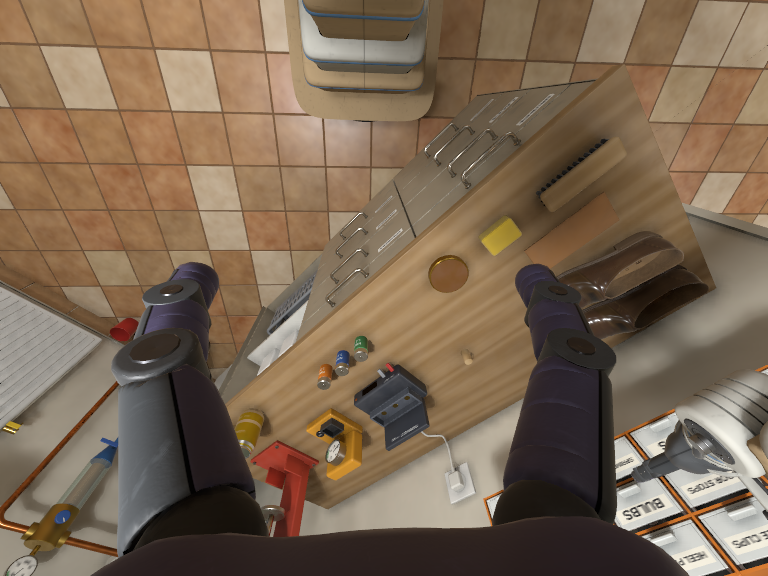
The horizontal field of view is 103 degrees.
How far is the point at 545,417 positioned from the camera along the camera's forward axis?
67mm

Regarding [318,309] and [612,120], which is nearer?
[612,120]

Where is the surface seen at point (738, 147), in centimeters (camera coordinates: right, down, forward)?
(167.7, -66.4, 143.6)

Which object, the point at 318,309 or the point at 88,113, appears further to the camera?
the point at 88,113

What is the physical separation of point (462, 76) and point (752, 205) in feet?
5.574

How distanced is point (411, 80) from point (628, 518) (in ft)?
3.455

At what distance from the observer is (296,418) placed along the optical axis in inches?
35.11

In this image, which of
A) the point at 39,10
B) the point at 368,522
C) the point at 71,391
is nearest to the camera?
the point at 368,522

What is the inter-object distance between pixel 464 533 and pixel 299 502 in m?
1.066

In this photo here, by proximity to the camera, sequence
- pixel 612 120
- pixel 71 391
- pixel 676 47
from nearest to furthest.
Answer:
pixel 612 120, pixel 676 47, pixel 71 391

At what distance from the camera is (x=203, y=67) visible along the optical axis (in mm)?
1182

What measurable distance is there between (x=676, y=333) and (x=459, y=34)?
124.4 cm

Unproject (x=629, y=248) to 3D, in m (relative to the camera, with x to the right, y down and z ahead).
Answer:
(0.509, -0.082, 0.629)

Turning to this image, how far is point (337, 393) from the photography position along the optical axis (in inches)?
33.35

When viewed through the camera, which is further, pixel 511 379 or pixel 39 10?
pixel 39 10

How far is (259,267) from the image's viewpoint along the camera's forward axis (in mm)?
1623

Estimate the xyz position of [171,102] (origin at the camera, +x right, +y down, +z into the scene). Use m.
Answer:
(-0.864, -0.754, 1.234)

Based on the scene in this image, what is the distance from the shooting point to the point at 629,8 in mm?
1157

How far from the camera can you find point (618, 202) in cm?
60.9

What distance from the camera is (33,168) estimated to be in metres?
1.330

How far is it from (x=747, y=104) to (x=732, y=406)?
1947 millimetres

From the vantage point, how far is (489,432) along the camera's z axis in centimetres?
90.8

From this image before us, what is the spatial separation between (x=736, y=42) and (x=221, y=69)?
206.7 cm
